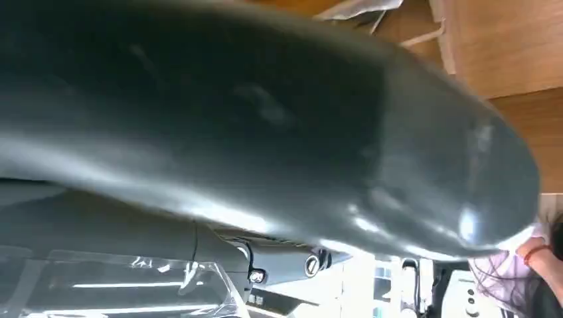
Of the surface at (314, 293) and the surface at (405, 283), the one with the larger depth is the surface at (314, 293).
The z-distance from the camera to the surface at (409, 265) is 5.2 ft.
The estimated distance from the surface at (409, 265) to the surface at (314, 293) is 12.3 ft.
